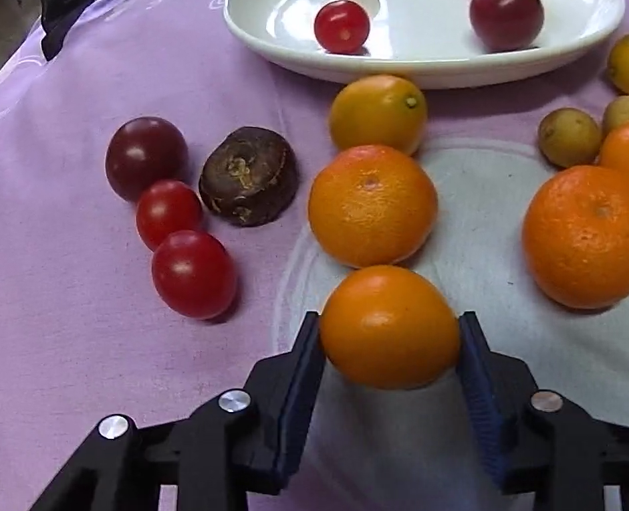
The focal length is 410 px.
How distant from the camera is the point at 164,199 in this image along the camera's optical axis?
6.09 inches

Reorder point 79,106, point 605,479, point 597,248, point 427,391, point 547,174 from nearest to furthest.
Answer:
point 605,479
point 597,248
point 427,391
point 547,174
point 79,106

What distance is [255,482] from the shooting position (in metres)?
0.07

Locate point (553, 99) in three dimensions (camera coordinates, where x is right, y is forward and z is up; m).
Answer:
(0.113, 0.163, 0.075)

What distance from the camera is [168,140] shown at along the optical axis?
0.558 feet

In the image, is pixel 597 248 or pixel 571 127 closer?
pixel 597 248

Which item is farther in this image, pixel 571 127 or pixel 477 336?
pixel 571 127

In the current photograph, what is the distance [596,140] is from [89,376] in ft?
0.74

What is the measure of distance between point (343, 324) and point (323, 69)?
11.2cm

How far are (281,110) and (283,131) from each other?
0.054 feet

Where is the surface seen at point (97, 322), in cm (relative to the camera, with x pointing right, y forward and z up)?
(-9.7, 16.2, -3.1)

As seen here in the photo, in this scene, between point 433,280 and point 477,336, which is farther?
point 433,280

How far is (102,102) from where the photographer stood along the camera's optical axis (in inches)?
10.12

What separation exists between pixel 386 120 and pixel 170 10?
0.959 ft

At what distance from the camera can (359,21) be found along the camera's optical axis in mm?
185

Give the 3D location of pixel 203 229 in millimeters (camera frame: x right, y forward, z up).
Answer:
(-48, 173, 10)

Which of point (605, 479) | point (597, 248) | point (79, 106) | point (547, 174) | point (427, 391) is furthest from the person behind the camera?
point (79, 106)

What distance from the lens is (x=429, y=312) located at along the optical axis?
0.10 metres

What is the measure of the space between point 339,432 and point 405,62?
13.5 cm

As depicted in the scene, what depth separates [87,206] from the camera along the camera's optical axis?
203 millimetres

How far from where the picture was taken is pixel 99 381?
0.15 metres

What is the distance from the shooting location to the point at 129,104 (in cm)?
24.5
